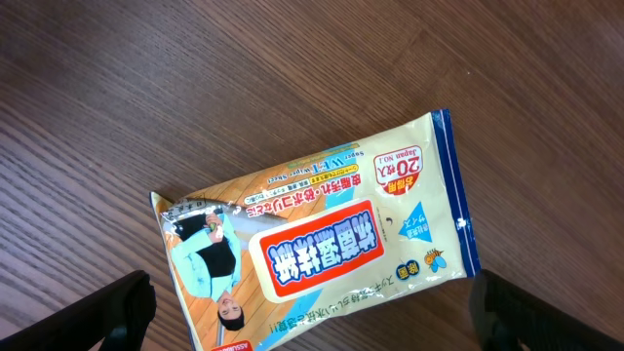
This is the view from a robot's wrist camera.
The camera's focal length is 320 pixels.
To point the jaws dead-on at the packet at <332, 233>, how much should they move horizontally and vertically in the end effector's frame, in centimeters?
right: 1.4 centimeters, down: 5.7 centimeters
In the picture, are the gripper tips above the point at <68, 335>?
yes
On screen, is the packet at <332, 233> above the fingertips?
yes
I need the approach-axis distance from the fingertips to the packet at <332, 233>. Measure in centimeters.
10.5 centimeters
